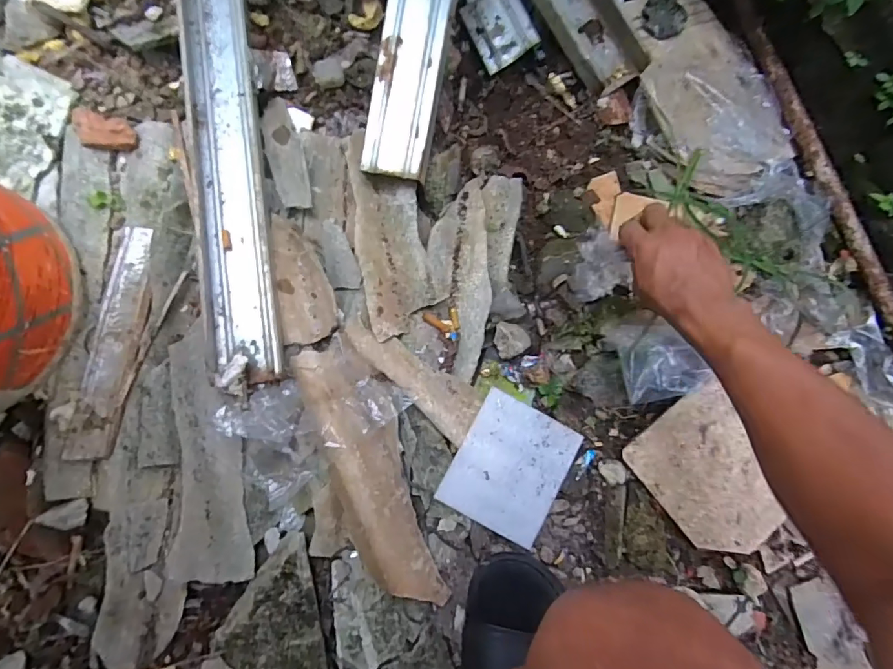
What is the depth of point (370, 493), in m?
0.500
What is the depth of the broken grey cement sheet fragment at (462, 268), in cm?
59.1
